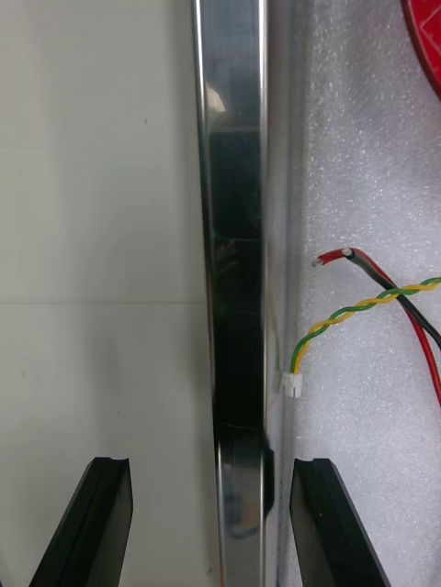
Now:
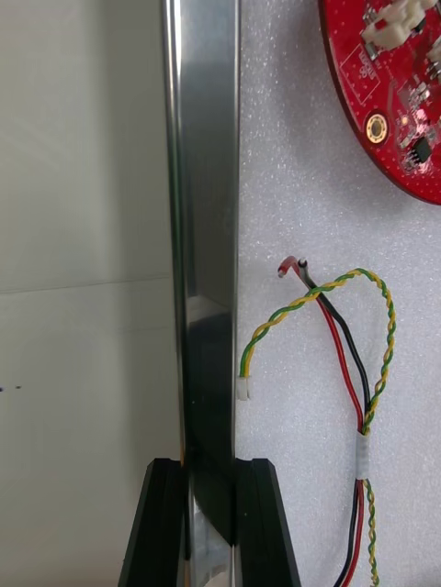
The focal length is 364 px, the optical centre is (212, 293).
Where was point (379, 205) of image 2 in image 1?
out of view
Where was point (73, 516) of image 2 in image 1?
out of view
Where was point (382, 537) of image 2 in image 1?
out of view
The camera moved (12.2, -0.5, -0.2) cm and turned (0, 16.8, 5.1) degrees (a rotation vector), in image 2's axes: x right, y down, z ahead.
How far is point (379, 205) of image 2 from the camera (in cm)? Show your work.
In image 1: out of view, so can't triangulate
Depth ≈ 12.8 cm
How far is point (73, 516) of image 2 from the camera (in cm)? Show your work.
In image 1: out of view, so can't triangulate
Depth ≈ 14.9 cm
